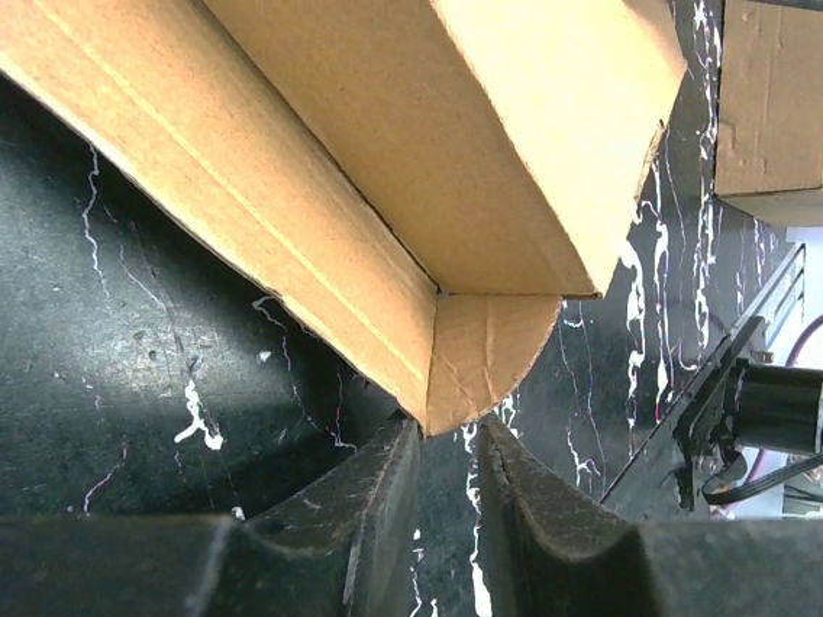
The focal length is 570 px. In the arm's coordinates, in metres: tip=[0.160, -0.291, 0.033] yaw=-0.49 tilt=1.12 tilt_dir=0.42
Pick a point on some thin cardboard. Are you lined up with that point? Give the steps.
Thin cardboard: pixel (147, 76)
Going straight down, the gripper lands at: (395, 414)
Error right in the image: about -0.071 m
Error up in the image: about 0.067 m
Image right, in the arm's axes = (cos(yaw), sin(yaw)) = (cos(-0.49), sin(-0.49)) = (0.882, -0.471)
Image up, in the arm's axes = (-sin(yaw), cos(yaw)) = (0.471, 0.882)
Move = error right * image right + error up * image up = -0.071 * (0.882, -0.471) + 0.067 * (0.471, 0.882) = (-0.031, 0.093) m
New position = tip + move = (0.160, -0.291) + (-0.031, 0.093) = (0.129, -0.198) m
Length of the move = sqrt((-0.031)^2 + 0.093^2) = 0.098 m
Lined up (within 0.02 m)? 0.098 >= 0.02, so no
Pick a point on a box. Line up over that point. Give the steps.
Box: pixel (500, 174)
Going straight down, the gripper lands at: (395, 414)
Error right in the image: about -0.020 m (measured parallel to the ground, though from here the point appears right of the landing spot)
Error up in the image: about 0.056 m
Image right, in the arm's axes = (cos(yaw), sin(yaw)) = (cos(-0.49), sin(-0.49)) = (0.882, -0.471)
Image up, in the arm's axes = (-sin(yaw), cos(yaw)) = (0.471, 0.882)
Move = error right * image right + error up * image up = -0.020 * (0.882, -0.471) + 0.056 * (0.471, 0.882) = (0.009, 0.059) m
New position = tip + move = (0.160, -0.291) + (0.009, 0.059) = (0.169, -0.232) m
Length of the move = sqrt(0.009^2 + 0.059^2) = 0.060 m
Lined up before the move (within 0.02 m)? 0.060 >= 0.02, so no
